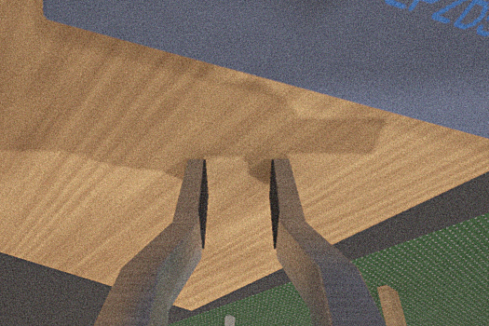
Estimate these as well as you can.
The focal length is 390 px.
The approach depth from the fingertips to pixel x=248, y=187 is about 0.2 in.
